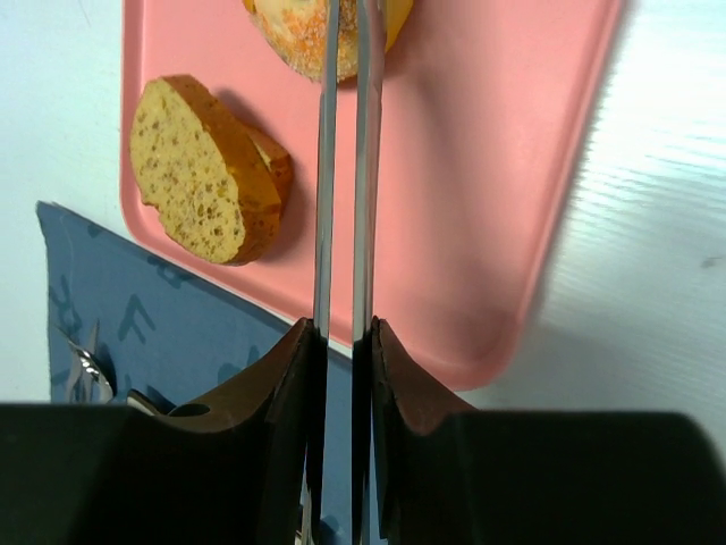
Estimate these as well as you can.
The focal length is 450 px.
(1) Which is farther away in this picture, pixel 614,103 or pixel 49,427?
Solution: Pixel 614,103
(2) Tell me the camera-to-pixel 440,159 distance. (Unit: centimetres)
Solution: About 20.2 centimeters
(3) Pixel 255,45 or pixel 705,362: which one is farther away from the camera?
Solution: Pixel 255,45
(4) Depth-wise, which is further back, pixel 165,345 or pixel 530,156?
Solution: Pixel 165,345
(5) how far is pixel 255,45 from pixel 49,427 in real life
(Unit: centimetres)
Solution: About 26.6 centimeters
